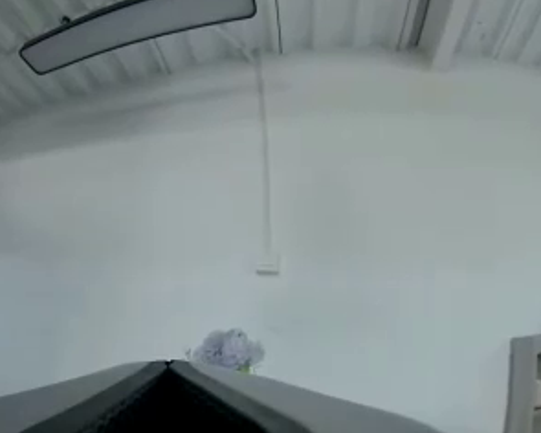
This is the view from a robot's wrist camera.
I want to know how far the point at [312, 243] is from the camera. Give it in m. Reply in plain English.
Maybe 1.170 m.
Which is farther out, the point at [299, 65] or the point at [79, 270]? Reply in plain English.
I think the point at [299, 65].
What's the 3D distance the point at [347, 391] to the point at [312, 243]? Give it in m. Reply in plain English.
Roughly 0.577 m.
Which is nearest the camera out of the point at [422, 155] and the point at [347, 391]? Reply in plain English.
I'd say the point at [347, 391].
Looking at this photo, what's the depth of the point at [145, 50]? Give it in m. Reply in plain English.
Its depth is about 1.466 m.
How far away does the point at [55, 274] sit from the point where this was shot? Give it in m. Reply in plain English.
Estimated at 1.107 m.
